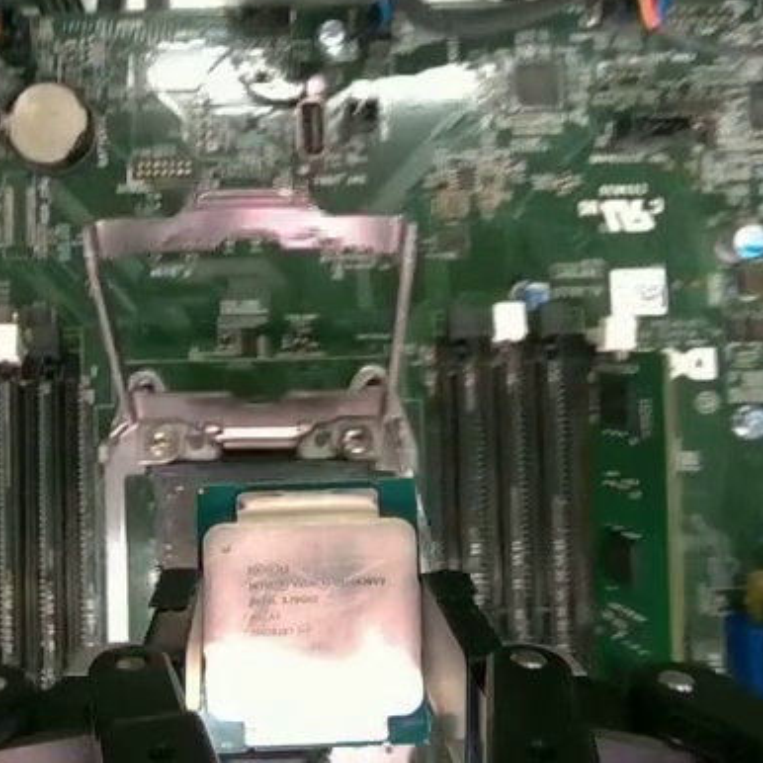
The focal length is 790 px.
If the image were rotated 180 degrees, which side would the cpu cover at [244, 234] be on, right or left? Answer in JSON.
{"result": "right"}
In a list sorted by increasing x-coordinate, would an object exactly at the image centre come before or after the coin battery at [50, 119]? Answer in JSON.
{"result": "after"}
